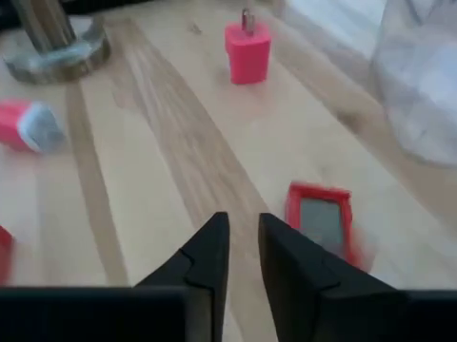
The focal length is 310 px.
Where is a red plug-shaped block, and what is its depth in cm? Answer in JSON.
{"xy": [246, 47], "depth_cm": 24.8}
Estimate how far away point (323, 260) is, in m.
0.069
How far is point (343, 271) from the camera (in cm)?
6.4
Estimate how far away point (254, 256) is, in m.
0.172
